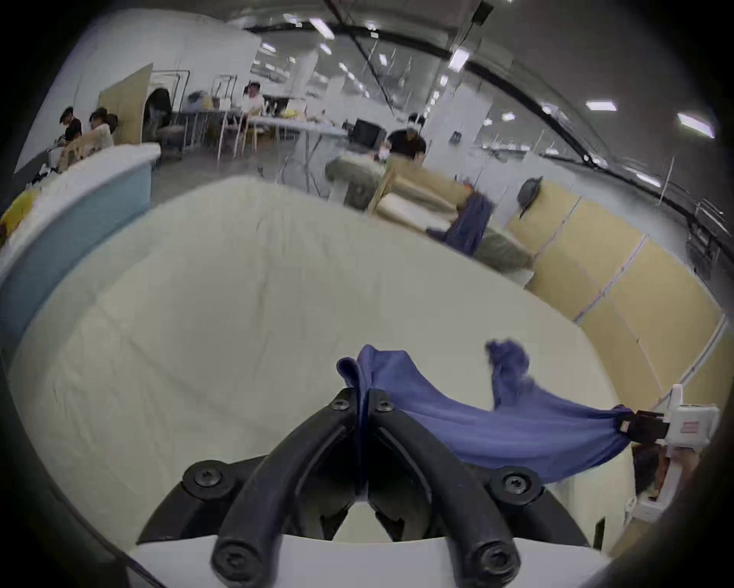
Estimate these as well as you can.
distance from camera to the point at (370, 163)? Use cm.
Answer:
181.0 cm
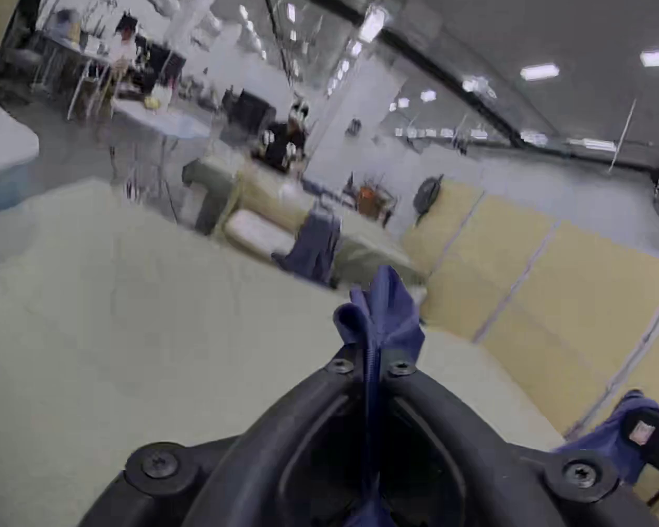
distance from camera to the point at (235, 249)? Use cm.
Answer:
141.5 cm
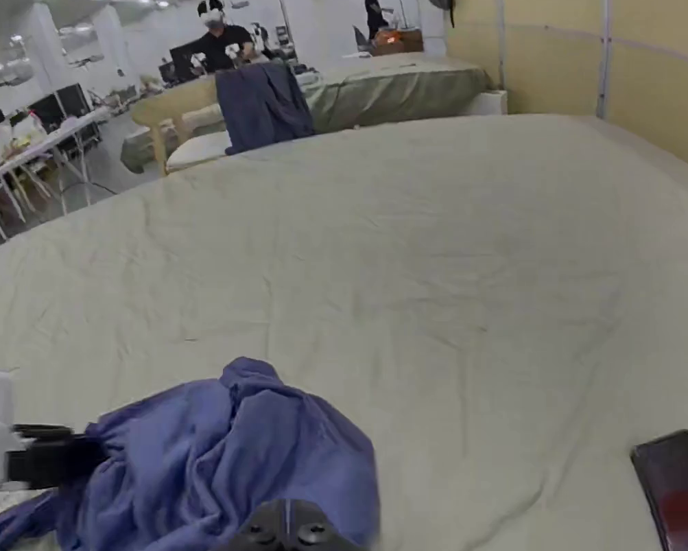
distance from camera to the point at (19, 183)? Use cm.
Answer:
314.2 cm
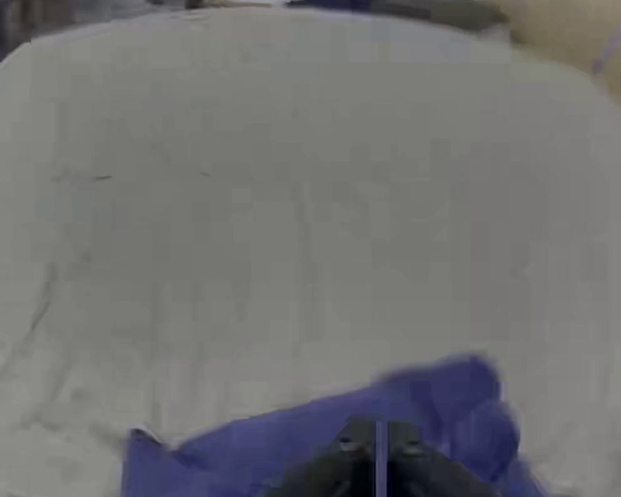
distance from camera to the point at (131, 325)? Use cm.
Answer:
28.0 cm
